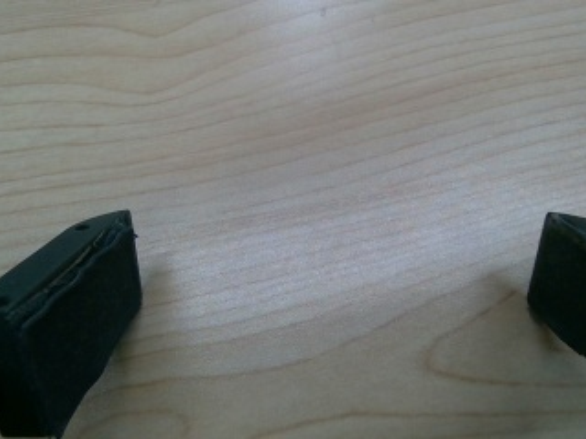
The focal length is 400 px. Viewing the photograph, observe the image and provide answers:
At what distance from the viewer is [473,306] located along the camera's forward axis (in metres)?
0.12

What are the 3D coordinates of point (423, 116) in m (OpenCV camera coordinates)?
(0.049, -0.039, 0.149)

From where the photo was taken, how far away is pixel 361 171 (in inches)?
5.54

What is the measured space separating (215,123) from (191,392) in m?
0.09

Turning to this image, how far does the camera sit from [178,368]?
11.6 centimetres

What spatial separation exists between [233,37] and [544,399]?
16.9cm

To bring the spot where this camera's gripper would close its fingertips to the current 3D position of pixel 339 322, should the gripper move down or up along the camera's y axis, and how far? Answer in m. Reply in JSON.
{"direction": "down", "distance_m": 0.029}

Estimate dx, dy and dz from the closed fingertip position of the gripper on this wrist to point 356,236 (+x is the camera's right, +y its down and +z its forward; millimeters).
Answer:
(11, 4, 19)

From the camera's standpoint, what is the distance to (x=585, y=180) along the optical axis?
0.14 meters

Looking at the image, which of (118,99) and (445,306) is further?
(118,99)

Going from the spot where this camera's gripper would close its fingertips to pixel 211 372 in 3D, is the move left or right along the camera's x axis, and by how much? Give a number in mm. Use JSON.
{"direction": "left", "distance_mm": 34}

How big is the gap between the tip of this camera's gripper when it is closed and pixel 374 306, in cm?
3.1

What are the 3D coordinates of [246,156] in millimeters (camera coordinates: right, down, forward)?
(-17, -23, 144)

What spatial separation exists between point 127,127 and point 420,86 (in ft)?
0.37

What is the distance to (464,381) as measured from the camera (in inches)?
4.45

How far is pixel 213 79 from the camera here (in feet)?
0.52

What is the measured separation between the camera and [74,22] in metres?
0.17

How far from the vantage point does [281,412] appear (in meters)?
0.11

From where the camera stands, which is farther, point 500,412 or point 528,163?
point 528,163

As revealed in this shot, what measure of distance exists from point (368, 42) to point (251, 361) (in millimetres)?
132

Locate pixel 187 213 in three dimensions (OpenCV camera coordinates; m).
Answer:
(-0.036, -0.002, 0.135)

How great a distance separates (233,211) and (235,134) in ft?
0.10

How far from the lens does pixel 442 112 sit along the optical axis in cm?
15.0

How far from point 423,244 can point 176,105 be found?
0.344ft
